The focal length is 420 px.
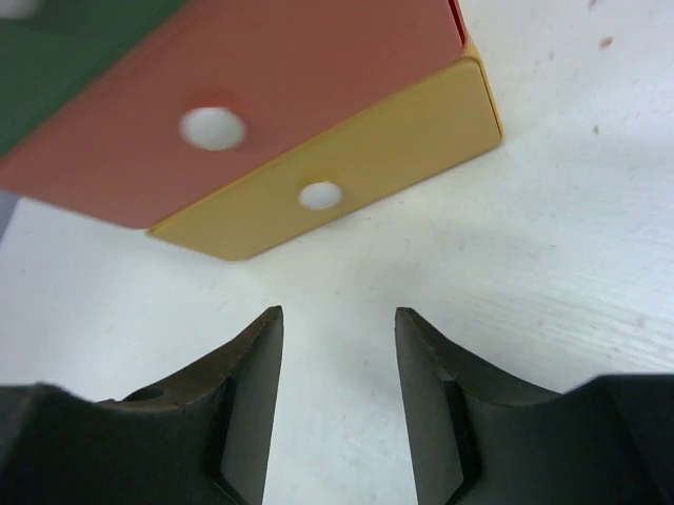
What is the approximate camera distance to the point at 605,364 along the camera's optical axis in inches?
6.91

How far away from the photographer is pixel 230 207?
8.48 inches

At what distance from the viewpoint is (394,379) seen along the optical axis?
21.9cm

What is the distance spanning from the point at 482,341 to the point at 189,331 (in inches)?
8.19

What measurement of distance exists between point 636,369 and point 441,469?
134 millimetres

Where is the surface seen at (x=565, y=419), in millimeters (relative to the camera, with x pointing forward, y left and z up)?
(43, -23, -17)

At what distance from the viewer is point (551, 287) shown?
0.194 m

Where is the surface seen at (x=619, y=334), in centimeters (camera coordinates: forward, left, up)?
(17.6, -11.9, -3.4)

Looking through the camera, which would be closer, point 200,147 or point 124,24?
point 124,24

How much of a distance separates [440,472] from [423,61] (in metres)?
0.132

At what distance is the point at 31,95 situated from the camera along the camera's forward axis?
0.124 meters

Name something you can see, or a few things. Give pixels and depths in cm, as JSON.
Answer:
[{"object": "yellow drawer", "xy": [358, 158], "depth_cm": 19.8}, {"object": "orange drawer", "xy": [395, 134], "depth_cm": 18.7}, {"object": "white knob", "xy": [213, 126], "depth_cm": 15.1}]

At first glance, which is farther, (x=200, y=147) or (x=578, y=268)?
(x=578, y=268)

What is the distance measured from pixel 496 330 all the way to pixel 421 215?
75 mm

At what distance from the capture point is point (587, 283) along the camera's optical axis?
0.187 meters

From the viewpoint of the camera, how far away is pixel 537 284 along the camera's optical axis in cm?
19.7

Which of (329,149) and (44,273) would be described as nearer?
(329,149)

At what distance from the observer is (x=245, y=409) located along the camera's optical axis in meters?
0.092
